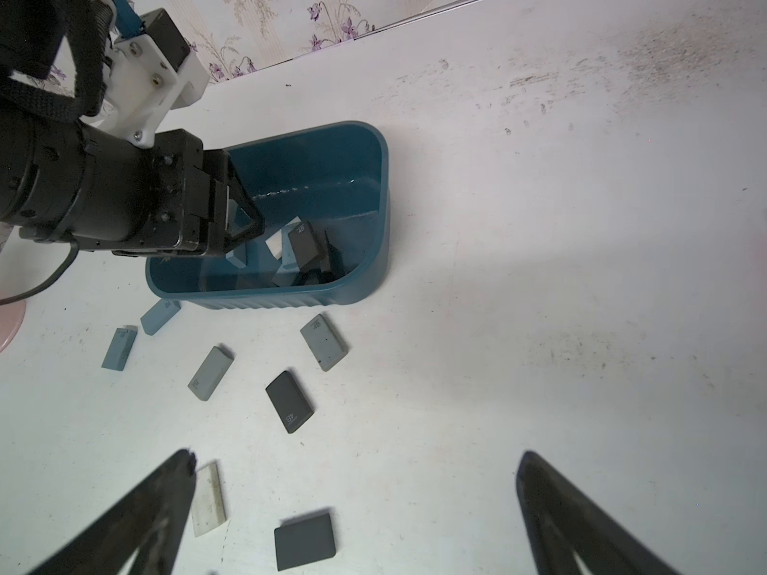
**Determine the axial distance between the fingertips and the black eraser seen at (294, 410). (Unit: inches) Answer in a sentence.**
In the gripper's forward direction, the gap from the tips to the black eraser seen at (294, 410) measures 5.6 inches.

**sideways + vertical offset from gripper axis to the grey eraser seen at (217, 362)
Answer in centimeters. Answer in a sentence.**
The alignment correction needed for the grey eraser seen at (217, 362) in the tool frame is 13.5 centimeters left and 12.1 centimeters down.

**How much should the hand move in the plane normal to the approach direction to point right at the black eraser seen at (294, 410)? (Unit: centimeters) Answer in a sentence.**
To line the gripper up with the black eraser seen at (294, 410) in its own frame, it should move 5.0 centimeters left and 12.6 centimeters down.

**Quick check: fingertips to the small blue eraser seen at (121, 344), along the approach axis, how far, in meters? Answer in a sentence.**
Measured along the approach axis, the fingertips are short of the small blue eraser seen at (121, 344) by 0.242 meters.

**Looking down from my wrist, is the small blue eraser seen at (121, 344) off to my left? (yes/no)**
yes

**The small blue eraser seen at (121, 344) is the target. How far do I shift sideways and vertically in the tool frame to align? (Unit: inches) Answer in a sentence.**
Aligning the claw with the small blue eraser seen at (121, 344) in the gripper frame takes 10.6 inches left and 5.4 inches down.

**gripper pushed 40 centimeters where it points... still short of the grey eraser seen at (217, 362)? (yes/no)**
no

